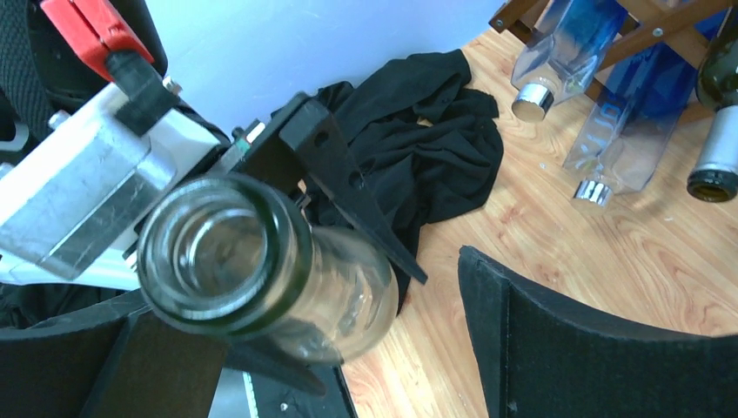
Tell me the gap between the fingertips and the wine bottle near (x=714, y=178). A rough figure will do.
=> Around 272 mm to the wine bottle near (x=714, y=178).
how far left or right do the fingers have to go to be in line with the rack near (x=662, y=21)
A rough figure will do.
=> Something like 267 mm right.
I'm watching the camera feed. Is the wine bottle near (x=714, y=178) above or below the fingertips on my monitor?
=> The wine bottle near (x=714, y=178) appears above the fingertips in the frame.
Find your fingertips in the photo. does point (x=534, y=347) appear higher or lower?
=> In the photo, point (x=534, y=347) appears lower than the fingertips.
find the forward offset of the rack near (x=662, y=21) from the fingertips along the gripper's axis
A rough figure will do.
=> Approximately 255 mm.
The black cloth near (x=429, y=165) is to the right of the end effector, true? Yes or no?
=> yes
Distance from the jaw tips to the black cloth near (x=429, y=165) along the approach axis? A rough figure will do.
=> Something like 285 mm.
